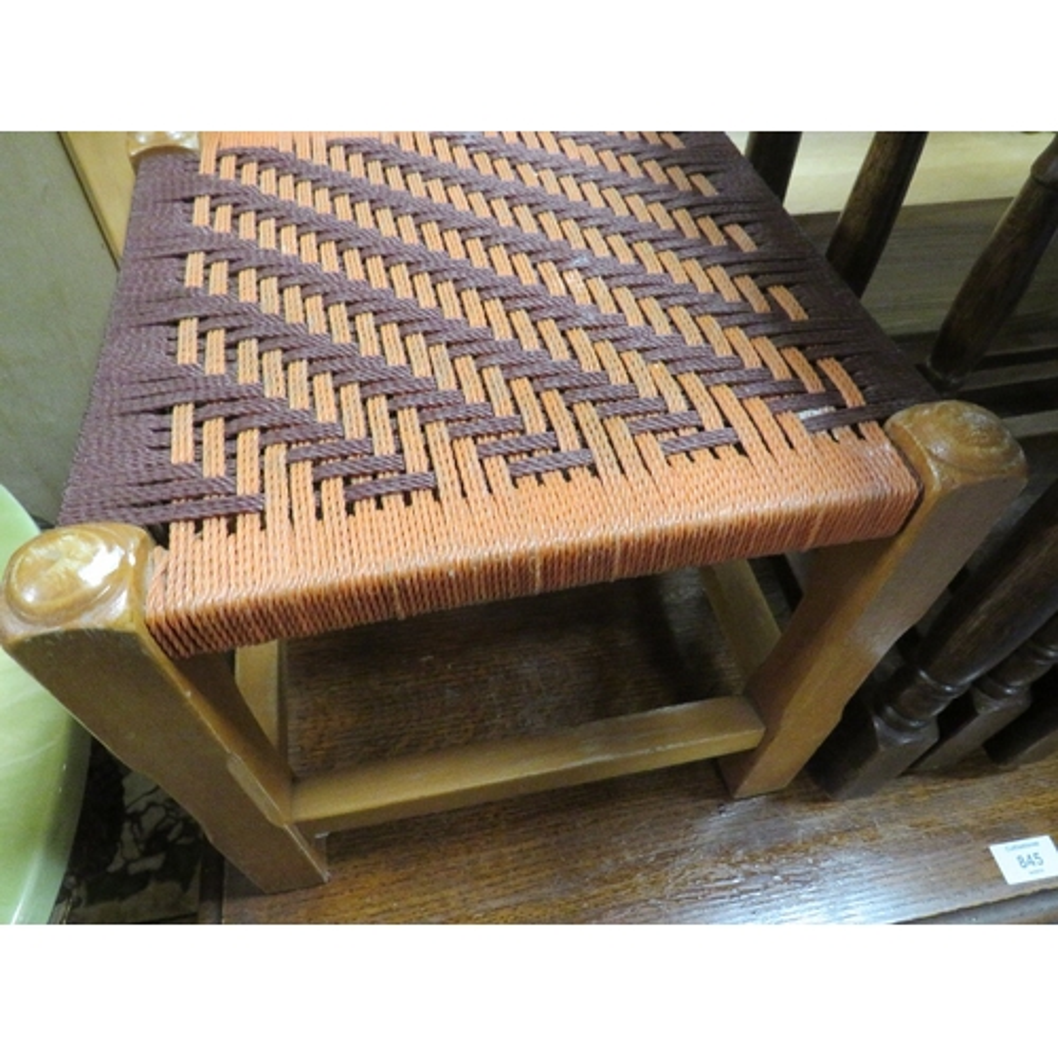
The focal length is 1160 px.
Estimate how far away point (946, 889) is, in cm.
67.4
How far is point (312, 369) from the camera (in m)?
0.505
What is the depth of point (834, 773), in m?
0.686
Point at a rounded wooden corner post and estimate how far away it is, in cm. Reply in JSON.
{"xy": [877, 587], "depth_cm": 51.8}
